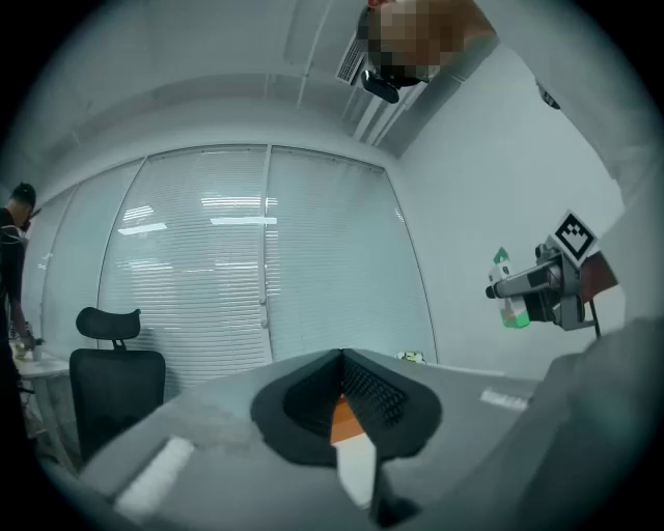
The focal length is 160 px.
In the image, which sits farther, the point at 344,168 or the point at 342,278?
the point at 344,168

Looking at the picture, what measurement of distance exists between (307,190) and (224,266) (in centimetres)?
67.9

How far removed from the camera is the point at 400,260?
3.414 ft

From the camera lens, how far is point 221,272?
0.671 m

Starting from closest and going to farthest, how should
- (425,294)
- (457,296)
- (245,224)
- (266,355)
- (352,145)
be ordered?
(266,355) < (245,224) < (457,296) < (425,294) < (352,145)

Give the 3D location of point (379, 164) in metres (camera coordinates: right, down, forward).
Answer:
(0.409, -0.929, 1.238)

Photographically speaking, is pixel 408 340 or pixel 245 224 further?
pixel 408 340

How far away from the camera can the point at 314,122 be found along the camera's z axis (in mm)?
1164

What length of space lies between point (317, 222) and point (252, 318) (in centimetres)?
63.8

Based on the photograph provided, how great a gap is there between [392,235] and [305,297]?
74.5 centimetres

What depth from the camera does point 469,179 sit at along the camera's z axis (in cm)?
75.5

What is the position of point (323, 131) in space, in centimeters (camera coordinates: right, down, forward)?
(-9.7, -123.8, 116.0)

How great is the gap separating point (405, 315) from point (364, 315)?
301 millimetres

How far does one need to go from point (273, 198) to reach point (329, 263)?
0.524m

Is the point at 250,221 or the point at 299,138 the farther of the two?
the point at 299,138

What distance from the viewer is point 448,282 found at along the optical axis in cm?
93.0

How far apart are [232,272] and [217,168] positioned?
29.01 inches

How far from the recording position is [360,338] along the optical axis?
806mm

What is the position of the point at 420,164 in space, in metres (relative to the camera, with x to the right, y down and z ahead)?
(0.759, -0.899, 1.122)

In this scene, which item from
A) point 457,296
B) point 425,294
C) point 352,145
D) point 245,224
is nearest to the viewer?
point 245,224

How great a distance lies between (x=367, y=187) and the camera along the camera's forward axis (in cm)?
114.5

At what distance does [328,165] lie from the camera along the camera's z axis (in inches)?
42.66

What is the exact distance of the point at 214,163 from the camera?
79.1 cm
